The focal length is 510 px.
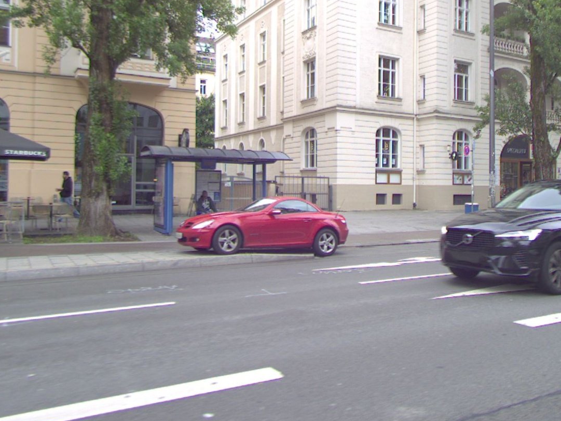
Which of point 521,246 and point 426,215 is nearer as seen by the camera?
point 521,246

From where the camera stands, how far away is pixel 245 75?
40.4 metres

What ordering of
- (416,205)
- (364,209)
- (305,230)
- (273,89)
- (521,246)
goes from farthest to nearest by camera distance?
1. (273,89)
2. (416,205)
3. (364,209)
4. (305,230)
5. (521,246)

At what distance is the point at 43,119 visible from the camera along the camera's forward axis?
68.2 feet

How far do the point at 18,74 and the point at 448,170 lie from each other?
22.1 m

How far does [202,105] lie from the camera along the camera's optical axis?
2403 inches

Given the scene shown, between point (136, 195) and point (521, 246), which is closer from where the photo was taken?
point (521, 246)

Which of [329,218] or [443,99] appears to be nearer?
[329,218]

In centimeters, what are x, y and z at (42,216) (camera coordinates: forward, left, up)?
(1866, 842, -16)

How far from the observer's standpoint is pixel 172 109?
908 inches

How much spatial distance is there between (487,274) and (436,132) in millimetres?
21983

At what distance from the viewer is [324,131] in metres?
28.0

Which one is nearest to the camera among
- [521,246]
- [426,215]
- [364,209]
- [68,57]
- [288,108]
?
[521,246]

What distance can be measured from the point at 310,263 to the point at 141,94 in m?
15.4

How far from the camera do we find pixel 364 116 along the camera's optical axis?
28.0m

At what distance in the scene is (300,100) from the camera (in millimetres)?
30238

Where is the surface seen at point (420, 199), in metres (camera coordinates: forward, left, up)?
(29.52, -8.20, 0.61)

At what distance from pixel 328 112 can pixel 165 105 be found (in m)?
9.02

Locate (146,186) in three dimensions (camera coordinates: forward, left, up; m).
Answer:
(23.10, 5.97, 1.04)

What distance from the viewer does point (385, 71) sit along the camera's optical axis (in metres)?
32.2

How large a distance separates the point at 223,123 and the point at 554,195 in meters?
37.1

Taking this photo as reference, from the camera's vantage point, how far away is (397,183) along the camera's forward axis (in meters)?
29.3

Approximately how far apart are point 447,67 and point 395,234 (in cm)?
1732
